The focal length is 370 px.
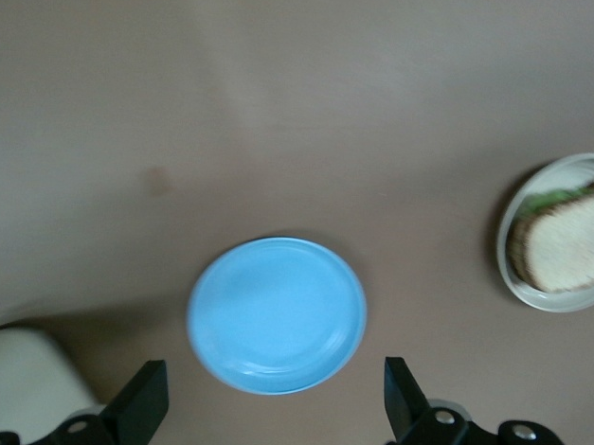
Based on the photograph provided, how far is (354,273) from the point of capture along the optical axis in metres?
0.439

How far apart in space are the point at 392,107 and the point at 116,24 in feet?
0.940

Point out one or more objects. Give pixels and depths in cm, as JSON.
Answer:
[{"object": "blue plate", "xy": [277, 314], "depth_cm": 43.2}]

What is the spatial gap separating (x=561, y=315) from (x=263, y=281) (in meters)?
0.410

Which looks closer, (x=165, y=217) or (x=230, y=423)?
(x=165, y=217)

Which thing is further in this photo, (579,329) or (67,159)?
(579,329)

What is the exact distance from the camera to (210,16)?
0.357 metres

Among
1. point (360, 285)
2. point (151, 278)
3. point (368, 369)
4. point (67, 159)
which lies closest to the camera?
point (67, 159)

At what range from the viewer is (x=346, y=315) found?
43.6 centimetres

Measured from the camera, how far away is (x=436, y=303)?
462 millimetres

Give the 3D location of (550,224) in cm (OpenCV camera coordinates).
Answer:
(30.3, 0.3, 43.1)

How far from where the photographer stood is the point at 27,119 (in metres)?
0.359

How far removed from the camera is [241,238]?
412mm

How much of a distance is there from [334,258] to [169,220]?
0.609ft

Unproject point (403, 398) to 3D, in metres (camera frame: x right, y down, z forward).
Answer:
(0.035, 0.058, 0.119)

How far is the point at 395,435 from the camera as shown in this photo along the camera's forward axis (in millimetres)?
135

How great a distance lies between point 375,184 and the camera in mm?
416

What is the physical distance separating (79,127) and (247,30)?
0.633ft
